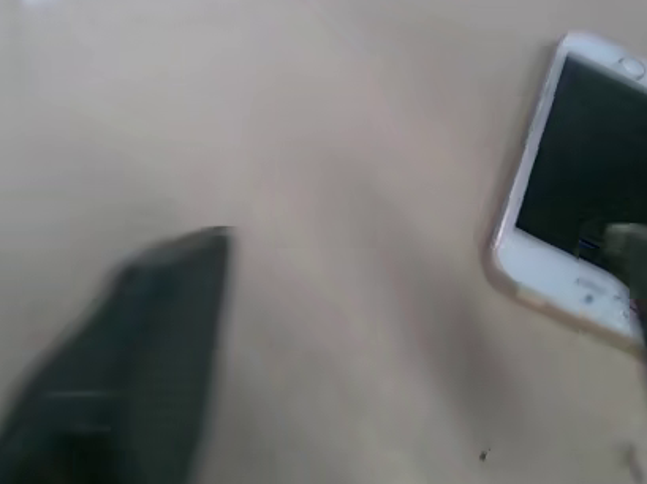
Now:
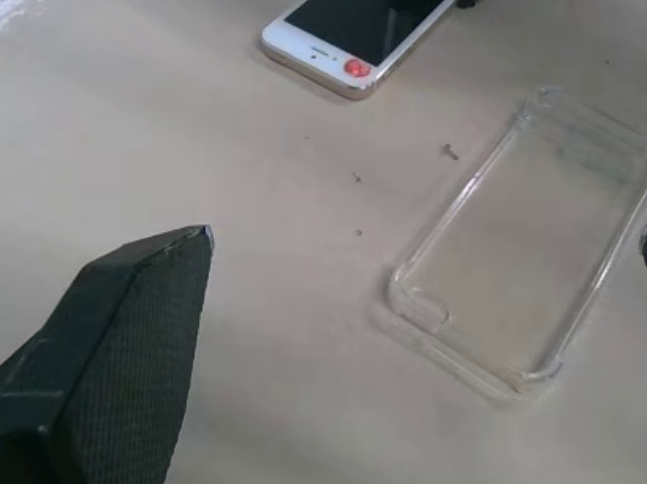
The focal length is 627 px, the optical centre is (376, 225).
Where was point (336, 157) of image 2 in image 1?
[464, 409]
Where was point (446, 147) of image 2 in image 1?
[630, 452]
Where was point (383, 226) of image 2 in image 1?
out of view
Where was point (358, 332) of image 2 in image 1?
out of view
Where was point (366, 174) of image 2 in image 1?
[500, 457]
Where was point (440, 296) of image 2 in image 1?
out of view
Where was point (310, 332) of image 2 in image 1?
out of view
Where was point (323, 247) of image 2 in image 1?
out of view
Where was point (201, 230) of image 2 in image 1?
on the gripper
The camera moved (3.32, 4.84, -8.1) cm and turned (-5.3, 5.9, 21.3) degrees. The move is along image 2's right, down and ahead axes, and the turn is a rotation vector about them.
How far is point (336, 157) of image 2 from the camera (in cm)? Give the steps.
Same point in image 1: (464, 409)
Lens distortion: small
With the camera's turn undone = (464, 409) rotated by (5.3, -5.9, -21.3) degrees = (447, 316)
Disparity in y = 316 - 157 = 159 px
Pixels from centre = 316 - 225 = 91 px
Depth = (focal length · move down - pixels from centre · move ahead) / disparity = (627 · 4.84 - 91 · (-8.1)) / 159 = (3034.68 - (-737.1)) / 159 = 3771.78 / 159 = 23.7 cm
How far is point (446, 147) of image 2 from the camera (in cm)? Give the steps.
Same point in image 1: (630, 452)
Lens distortion: small
With the camera's turn undone = (630, 452) rotated by (5.3, -5.9, -21.3) degrees = (604, 293)
Disparity in x = 604 - 446 = 158 px
Pixels from centre = 604 - 376 = 228 px
Depth = (focal length · move right - pixels from centre · move ahead) / disparity = (627 · 3.32 - 228 · (-8.1)) / 158 = (2081.64 - (-1846.8)) / 158 = 3928.44 / 158 = 24.9 cm
